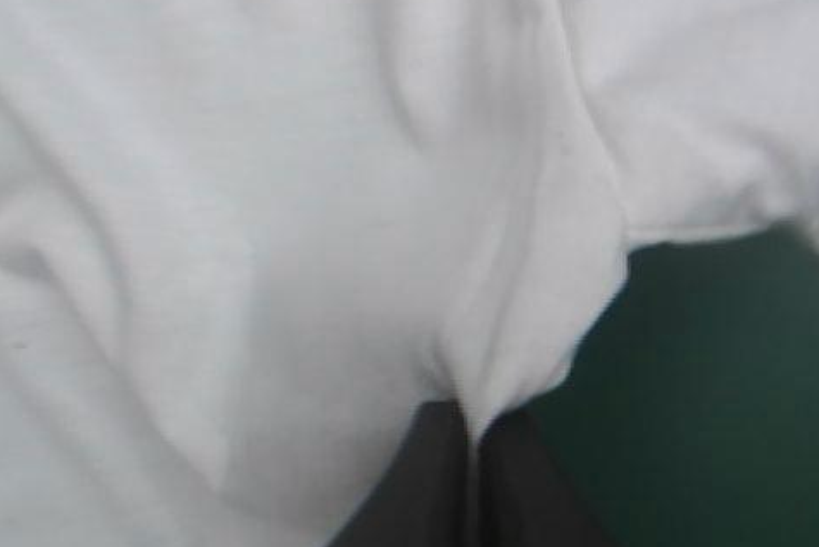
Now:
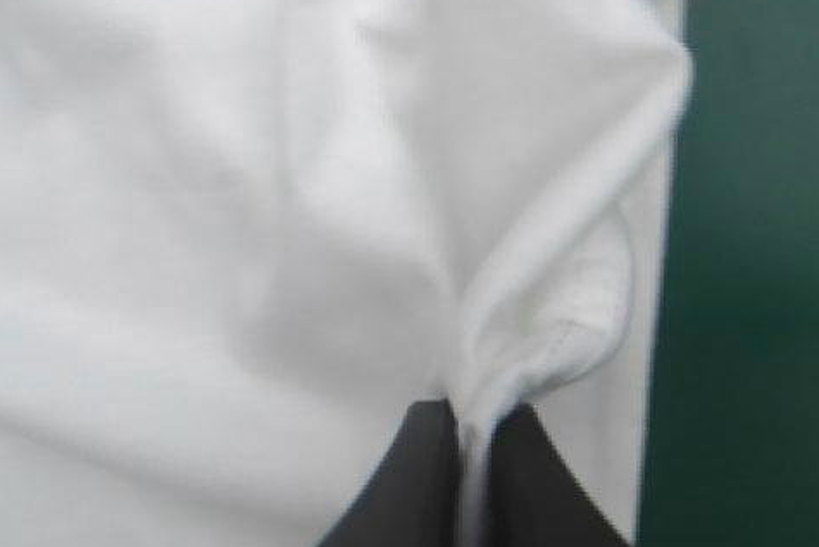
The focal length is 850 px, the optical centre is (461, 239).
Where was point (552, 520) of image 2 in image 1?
on the gripper
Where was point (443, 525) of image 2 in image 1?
on the gripper
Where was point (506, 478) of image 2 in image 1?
on the gripper
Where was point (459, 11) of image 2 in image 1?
out of view
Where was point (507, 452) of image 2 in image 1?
on the gripper
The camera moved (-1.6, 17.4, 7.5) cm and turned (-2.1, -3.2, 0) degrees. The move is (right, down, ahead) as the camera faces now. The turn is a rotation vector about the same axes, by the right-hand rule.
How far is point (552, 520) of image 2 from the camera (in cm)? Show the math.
Same point in image 1: it moves with the camera, so can't triangulate
Estimated depth ≈ 8.7 cm
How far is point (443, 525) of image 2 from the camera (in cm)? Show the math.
Same point in image 1: it moves with the camera, so can't triangulate
Estimated depth ≈ 8.8 cm
